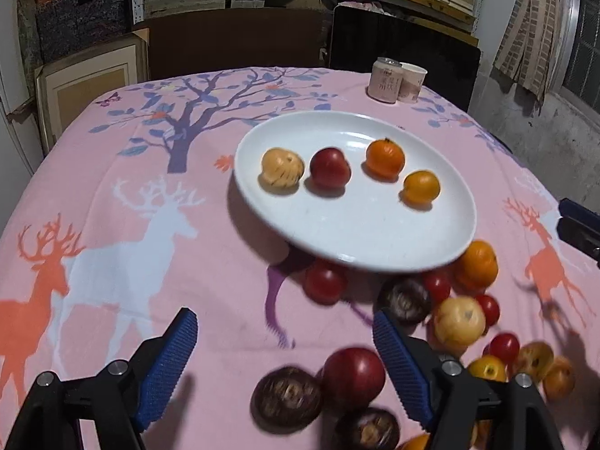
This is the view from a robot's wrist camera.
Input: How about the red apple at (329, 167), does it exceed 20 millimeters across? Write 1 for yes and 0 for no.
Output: 1
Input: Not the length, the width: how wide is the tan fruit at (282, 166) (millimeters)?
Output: 39 millimeters
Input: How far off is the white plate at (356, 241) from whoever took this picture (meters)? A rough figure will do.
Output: 0.23 meters
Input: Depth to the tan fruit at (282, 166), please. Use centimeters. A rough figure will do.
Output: 24 centimeters
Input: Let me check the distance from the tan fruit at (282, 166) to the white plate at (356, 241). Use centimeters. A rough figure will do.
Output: 9 centimeters
